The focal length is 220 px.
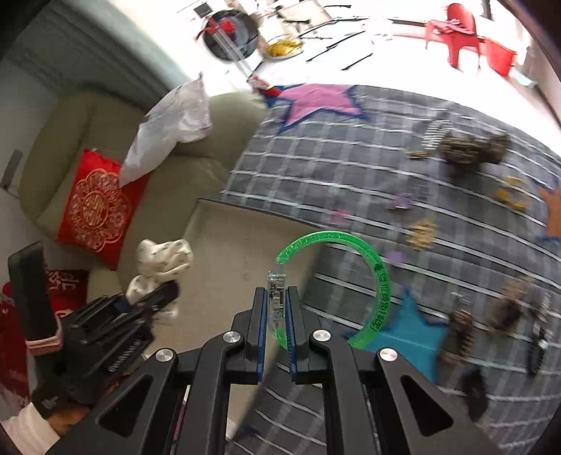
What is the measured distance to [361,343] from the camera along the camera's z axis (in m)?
0.12

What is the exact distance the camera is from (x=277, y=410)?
0.651ft

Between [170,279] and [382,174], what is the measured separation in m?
0.28

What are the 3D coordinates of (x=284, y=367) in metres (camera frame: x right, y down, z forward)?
(0.006, 0.163, 0.219)

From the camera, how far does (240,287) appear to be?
0.28m

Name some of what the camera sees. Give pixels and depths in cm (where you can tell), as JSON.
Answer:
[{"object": "green translucent bangle", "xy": [381, 281]}, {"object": "grey checked mat", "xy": [350, 164], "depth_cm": 28.3}]

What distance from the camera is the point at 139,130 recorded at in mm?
632

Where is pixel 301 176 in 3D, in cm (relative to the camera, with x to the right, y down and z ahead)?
(3.0, -7.3, 30.6)

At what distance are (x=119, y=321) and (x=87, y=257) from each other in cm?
91.2

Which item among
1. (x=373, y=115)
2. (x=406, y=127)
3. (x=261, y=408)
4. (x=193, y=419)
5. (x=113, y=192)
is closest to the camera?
(x=193, y=419)

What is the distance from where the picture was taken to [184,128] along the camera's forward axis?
476 millimetres

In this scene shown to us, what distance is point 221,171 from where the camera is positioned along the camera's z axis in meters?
0.54

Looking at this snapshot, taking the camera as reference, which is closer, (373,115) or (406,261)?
(406,261)

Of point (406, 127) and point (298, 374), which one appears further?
point (406, 127)

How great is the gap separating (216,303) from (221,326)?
0.108 ft

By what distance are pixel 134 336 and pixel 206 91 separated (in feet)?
1.94

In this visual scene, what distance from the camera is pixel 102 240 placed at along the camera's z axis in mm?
620

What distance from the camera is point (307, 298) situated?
0.792ft
